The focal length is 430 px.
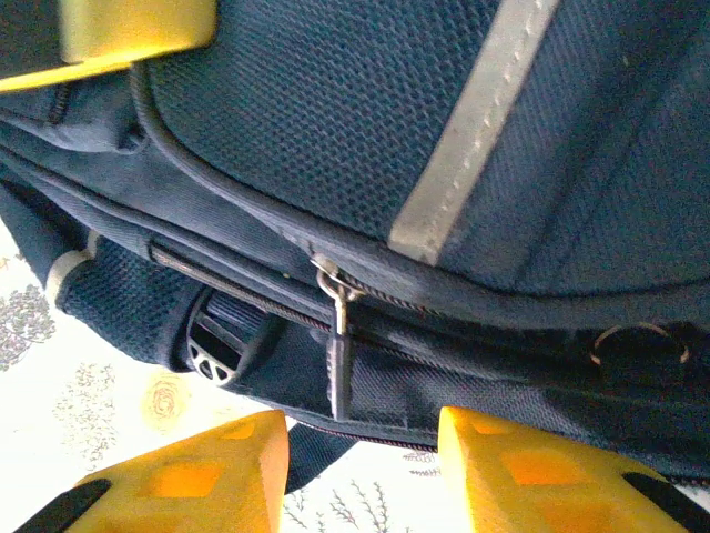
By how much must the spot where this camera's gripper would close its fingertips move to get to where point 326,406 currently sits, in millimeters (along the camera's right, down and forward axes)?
(-11, 7, 37)

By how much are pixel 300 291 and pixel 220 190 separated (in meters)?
0.03

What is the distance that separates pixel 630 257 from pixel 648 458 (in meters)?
0.05

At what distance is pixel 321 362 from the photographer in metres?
0.14

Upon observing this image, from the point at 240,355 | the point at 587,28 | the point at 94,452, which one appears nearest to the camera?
the point at 587,28

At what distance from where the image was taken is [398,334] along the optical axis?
0.11 meters

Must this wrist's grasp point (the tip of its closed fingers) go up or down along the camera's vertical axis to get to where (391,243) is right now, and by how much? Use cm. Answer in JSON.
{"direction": "up", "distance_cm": 4.0}

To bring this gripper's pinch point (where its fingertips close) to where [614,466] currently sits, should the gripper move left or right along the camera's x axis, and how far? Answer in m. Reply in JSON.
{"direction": "right", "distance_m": 0.038}

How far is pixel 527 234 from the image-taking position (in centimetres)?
7.7

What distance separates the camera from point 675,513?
5.5cm

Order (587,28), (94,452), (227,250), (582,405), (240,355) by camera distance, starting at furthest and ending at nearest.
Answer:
(94,452)
(240,355)
(227,250)
(582,405)
(587,28)

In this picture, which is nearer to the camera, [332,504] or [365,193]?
[365,193]

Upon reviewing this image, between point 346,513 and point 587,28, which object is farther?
point 346,513

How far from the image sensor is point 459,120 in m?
0.08

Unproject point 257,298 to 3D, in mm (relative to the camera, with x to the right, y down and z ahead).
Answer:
(-30, 9, 128)

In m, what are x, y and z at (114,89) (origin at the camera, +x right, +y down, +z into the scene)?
(-0.073, -0.053, 0.129)

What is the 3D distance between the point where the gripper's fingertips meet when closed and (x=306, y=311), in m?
0.04

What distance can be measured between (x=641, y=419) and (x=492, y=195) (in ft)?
0.21

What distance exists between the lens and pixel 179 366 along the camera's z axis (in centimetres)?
16.9

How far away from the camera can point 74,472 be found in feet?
0.79

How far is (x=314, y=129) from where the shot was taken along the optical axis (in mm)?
90

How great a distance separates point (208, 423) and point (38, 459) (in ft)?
0.43

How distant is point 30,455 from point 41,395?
0.04 metres

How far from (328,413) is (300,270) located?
0.154 ft

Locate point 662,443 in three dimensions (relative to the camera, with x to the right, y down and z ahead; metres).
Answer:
(0.067, 0.039, 0.093)

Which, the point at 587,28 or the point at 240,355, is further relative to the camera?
the point at 240,355

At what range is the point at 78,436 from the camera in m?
0.24
